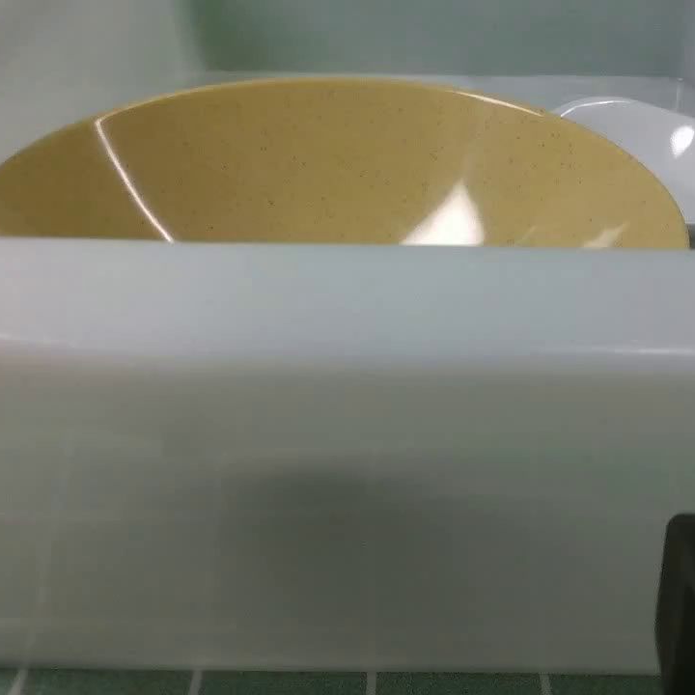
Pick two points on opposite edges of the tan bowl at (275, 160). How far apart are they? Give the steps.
True size ~ 20.6 cm
Edges: (12, 156), (641, 165)
Apparent size = sqrt((641 - 12)**2 + (165 - 156)**2) = 629 px
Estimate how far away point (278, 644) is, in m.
0.22
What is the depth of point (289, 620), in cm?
20.7
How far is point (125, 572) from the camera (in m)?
0.19
